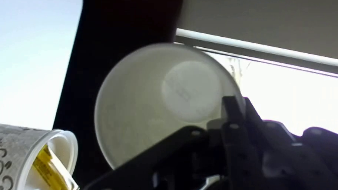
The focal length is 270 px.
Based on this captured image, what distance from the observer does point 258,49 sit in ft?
3.42

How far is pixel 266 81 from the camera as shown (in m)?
1.10

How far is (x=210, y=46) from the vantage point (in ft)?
3.63

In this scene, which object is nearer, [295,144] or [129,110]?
[295,144]

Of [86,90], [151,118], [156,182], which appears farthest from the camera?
[86,90]

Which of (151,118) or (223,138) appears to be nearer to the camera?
(223,138)

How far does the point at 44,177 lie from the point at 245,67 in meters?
0.95

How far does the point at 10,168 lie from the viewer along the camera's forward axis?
27.6 cm

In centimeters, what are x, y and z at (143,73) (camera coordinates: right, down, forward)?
(-1.7, -1.5, 19.2)

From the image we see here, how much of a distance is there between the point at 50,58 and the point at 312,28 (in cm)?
90.2

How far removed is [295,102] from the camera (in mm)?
1083

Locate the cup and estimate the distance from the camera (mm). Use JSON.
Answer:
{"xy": [132, 112], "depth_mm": 196}

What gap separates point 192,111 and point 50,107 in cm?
35.2

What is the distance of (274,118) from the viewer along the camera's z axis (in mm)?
1100

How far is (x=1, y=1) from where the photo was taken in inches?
13.28

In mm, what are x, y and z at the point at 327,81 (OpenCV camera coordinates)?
(640, -57, 1059)

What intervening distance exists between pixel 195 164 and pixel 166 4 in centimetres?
87.1

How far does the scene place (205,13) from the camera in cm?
102.7
